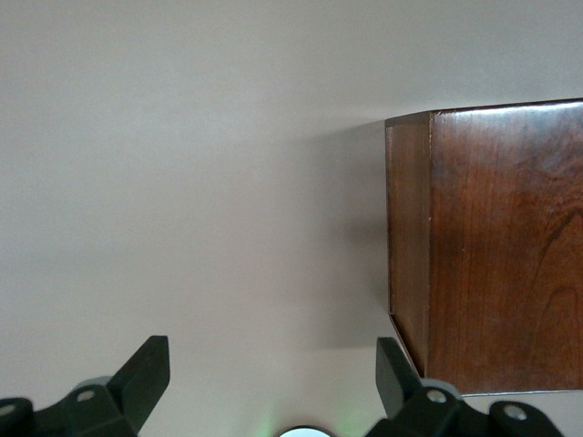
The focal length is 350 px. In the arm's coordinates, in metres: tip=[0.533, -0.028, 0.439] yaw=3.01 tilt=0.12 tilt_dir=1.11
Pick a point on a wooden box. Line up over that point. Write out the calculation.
Wooden box: at (485, 181)
Spot straight below the gripper: (298, 206)
Error right in the image ≈ 0.204 m
Error up in the image ≈ 0.059 m
Image right, in the arm's axes = (cos(yaw), sin(yaw)) = (cos(3.01), sin(3.01)) = (-0.991, 0.131)
Image up, in the arm's axes = (-sin(yaw), cos(yaw)) = (-0.131, -0.991)
Move = error right · image right + error up · image up = 0.204 · (-0.991, 0.131) + 0.059 · (-0.131, -0.991) = (-0.210, -0.032) m
Goal = tip + move = (0.533, -0.028) + (-0.210, -0.032) = (0.323, -0.060) m
Distance to move = √((-0.210)² + (-0.032)²) = 0.212 m
Lined up before moving (within 0.02 m)? 0.212 ≥ 0.02, so no
